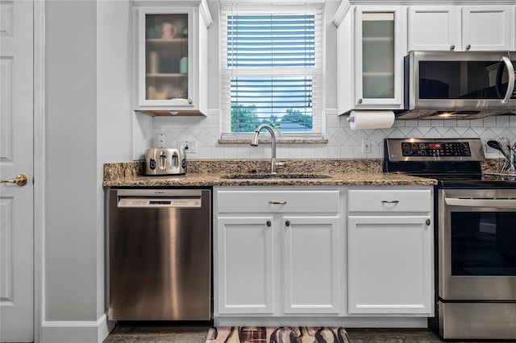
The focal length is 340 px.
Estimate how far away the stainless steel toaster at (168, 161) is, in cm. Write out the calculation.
Opposite edges: (144, 161), (186, 161)
True size: about 29.6 cm
Apparent size = 186 - 144 = 42 px
Depth = focal length * true size / apparent size = 340 * 29.6 / 42 = 239.6 cm
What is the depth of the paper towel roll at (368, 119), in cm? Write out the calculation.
Opposite edges: (347, 120), (395, 120)
True size: about 33.7 cm
Apparent size = 395 - 347 = 48 px
Depth = focal length * true size / apparent size = 340 * 33.7 / 48 = 238.7 cm
